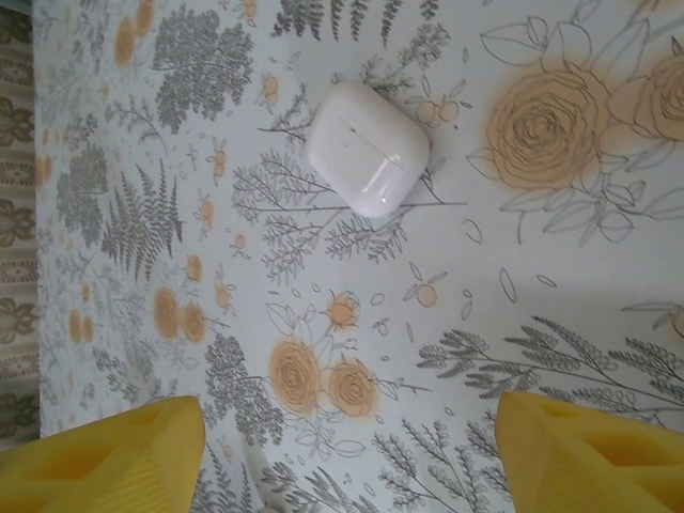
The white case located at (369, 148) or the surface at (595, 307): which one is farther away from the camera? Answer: The white case located at (369, 148)
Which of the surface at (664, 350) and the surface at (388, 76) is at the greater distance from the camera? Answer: The surface at (388, 76)
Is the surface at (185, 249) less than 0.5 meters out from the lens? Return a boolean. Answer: True
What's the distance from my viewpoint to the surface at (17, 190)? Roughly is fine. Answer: 0.60 meters
